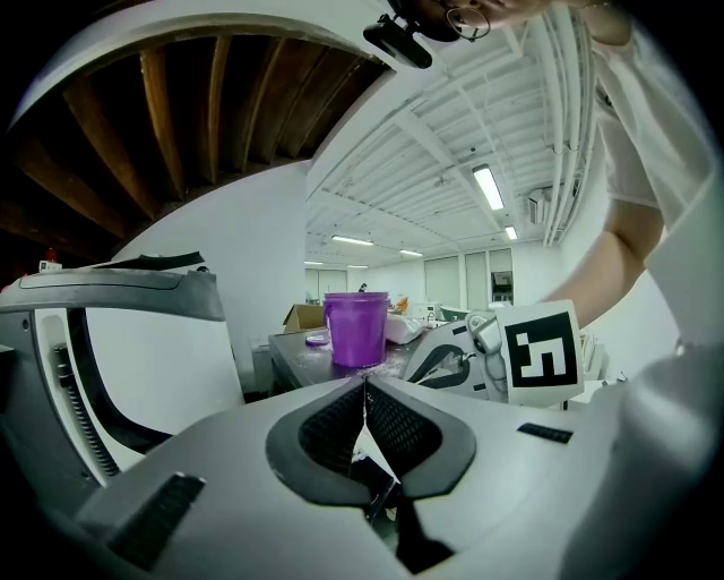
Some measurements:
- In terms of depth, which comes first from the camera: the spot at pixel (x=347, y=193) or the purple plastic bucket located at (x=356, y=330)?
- Should be the purple plastic bucket located at (x=356, y=330).
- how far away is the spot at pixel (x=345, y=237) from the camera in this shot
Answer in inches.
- Depth: 160.2 inches.
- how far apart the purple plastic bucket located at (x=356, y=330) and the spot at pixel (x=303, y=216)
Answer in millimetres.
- Looks like 1799 millimetres.
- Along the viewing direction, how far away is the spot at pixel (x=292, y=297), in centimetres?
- 178.8 centimetres or so.
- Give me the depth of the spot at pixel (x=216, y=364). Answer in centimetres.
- Looks like 27.2 centimetres.
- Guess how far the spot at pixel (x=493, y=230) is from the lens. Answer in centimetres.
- Somewhere near 367.5 centimetres.
